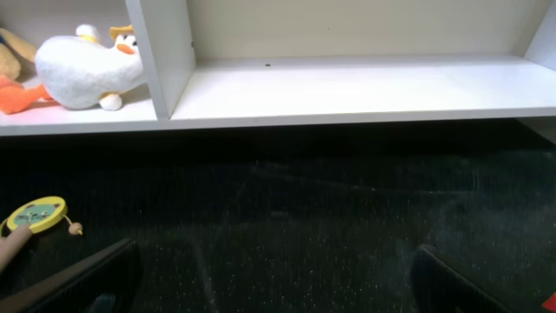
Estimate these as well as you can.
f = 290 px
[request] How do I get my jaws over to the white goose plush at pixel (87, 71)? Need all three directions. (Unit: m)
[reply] 0.195 metres to the left, then 0.017 metres up, then 0.215 metres forward
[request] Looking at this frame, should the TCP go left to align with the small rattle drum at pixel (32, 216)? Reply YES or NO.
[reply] YES
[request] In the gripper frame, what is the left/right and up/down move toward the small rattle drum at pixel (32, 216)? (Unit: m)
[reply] 0.254 metres to the left, then 0.115 metres down
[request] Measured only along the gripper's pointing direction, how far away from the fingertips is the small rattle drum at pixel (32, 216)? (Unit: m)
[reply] 0.150 metres
